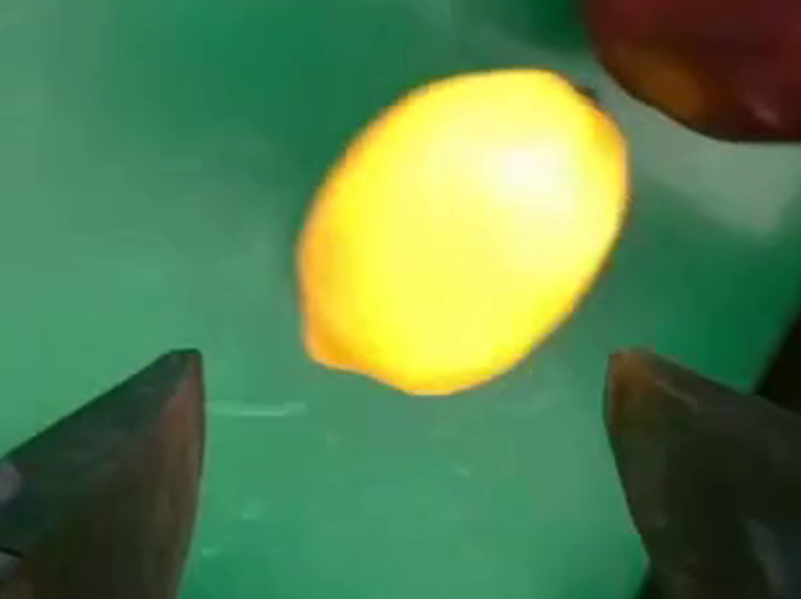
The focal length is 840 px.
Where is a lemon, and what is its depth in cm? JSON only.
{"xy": [466, 215], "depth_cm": 13.9}
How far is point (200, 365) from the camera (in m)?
0.105
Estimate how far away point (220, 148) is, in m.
0.177
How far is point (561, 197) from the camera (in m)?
0.138
